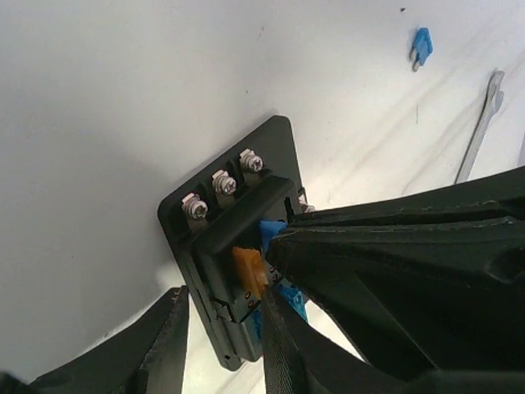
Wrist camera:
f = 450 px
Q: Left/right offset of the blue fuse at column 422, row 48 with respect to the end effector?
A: 12.4cm right
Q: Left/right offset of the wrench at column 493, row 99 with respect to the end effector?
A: 24.4cm right
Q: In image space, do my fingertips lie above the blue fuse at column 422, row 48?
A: nope
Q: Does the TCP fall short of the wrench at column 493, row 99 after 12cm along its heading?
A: yep
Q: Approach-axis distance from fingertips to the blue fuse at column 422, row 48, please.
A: 17.3cm
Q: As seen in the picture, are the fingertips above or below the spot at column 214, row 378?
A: above
